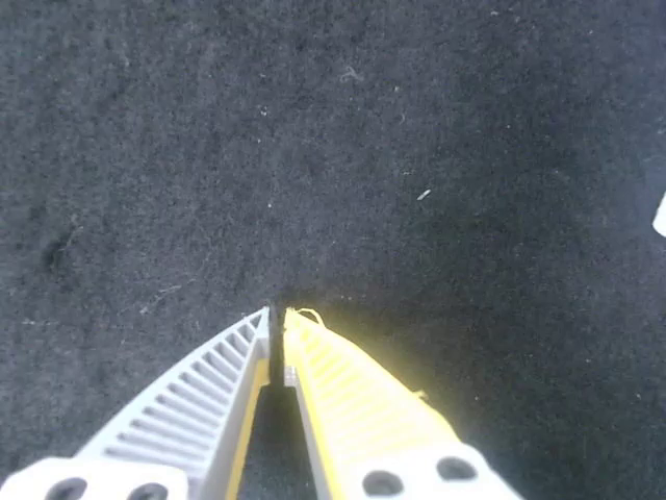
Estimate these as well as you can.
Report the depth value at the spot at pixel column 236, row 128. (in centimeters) I'd say 14.5 cm.
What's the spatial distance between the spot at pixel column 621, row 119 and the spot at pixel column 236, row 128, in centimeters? Close to 11.9 cm.
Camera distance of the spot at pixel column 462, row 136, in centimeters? Around 14.5 cm.
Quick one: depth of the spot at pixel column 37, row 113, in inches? Estimated at 5.6 in.
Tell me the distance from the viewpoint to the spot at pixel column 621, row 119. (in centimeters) Around 14.7 cm.
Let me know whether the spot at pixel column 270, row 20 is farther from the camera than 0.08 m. Yes
